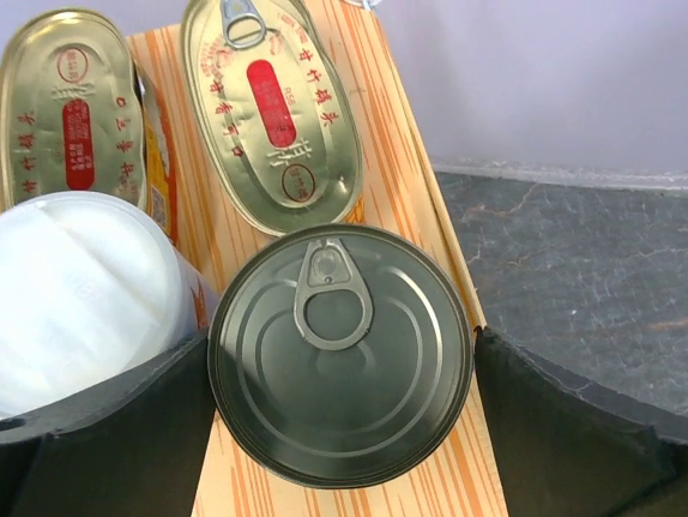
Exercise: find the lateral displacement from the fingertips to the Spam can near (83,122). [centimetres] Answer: left 13.1 centimetres
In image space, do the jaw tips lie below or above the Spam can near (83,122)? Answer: below
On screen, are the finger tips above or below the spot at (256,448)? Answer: above
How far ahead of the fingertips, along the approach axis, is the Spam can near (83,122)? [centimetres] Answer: 12.7 centimetres
